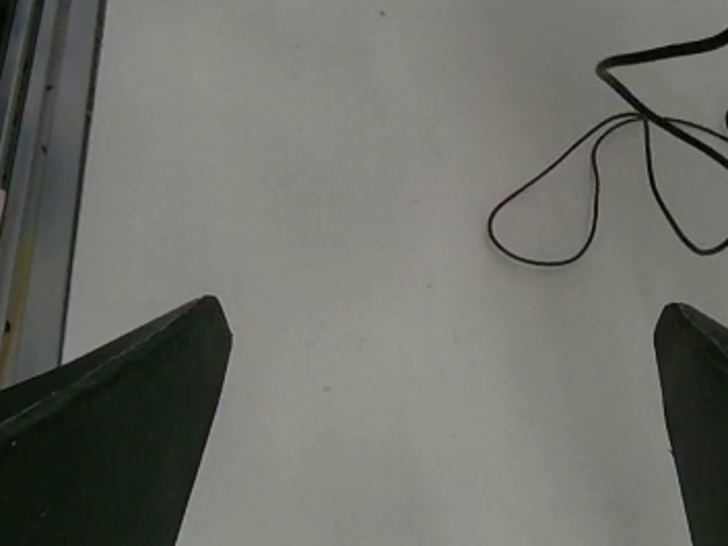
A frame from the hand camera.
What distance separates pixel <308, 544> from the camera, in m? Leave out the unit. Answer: 0.393
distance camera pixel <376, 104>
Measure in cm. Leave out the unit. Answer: 57.8
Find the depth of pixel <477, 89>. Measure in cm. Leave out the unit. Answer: 59.3
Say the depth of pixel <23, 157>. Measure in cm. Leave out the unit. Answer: 53.7
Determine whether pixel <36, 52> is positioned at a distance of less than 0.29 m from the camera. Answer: no
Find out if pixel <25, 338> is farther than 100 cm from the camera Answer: no
